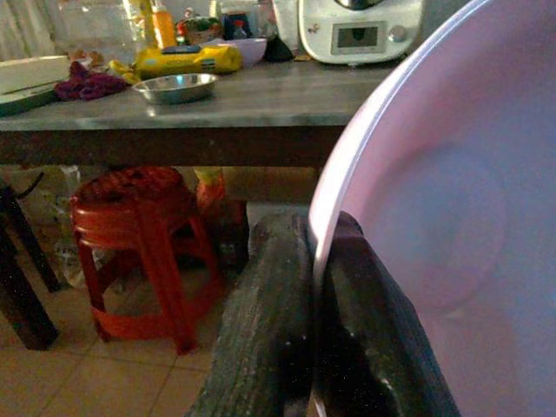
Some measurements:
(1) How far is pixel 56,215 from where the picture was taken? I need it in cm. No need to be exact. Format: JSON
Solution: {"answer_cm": 109}
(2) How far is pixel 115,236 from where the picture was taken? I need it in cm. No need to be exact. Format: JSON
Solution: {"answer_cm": 85}
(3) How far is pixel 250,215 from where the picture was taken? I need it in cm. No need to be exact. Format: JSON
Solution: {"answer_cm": 114}
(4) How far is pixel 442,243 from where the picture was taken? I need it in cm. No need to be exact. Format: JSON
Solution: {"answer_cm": 13}
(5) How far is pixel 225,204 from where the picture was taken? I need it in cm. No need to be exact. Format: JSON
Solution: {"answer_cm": 120}
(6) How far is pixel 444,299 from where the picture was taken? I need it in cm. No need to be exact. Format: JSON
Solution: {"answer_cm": 13}
